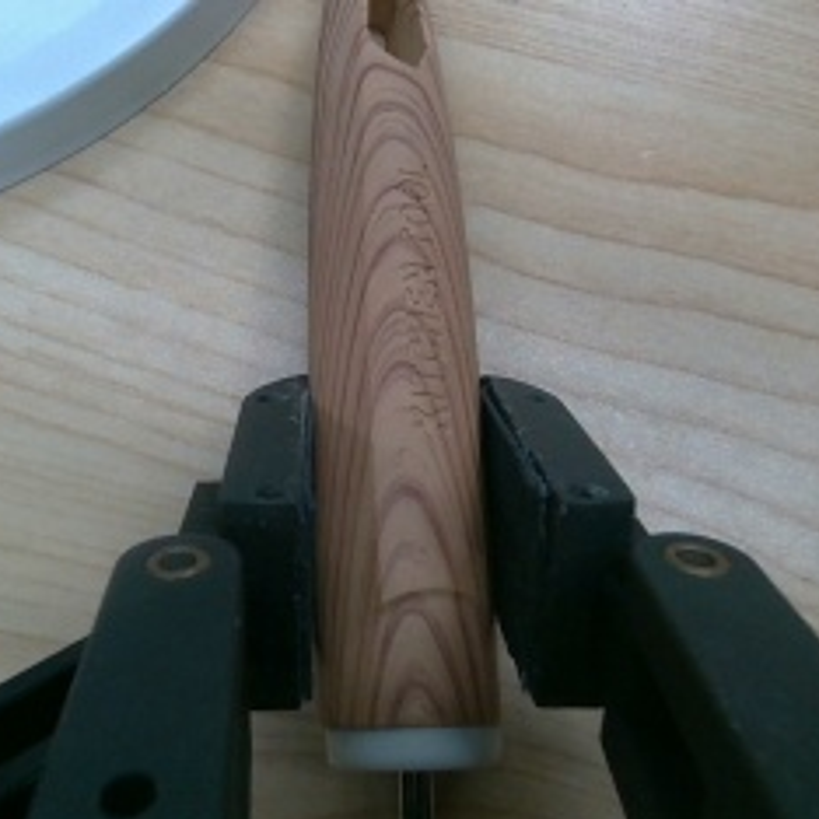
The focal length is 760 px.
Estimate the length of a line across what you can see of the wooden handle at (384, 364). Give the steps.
Actual size ≈ 2.0 cm
Edges: (309, 367), (474, 361)
Size in pixels = sqrt((474 - 309)^2 + (367 - 361)^2) = 165 px
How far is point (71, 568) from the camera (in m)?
0.11
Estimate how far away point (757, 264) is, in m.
0.12
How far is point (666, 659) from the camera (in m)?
0.06
